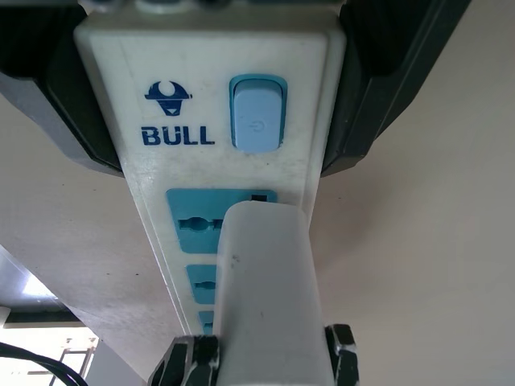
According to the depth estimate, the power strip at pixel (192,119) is 0.078 meters from the camera.
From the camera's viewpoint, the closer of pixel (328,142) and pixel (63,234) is pixel (328,142).
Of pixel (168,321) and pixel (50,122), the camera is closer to pixel (50,122).
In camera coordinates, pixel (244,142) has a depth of 0.079 meters.
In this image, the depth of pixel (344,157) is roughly 0.083 meters.
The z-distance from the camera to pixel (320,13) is 0.069 meters.
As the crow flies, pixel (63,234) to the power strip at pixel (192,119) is 0.128 meters.
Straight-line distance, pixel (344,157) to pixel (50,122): 0.069 meters.
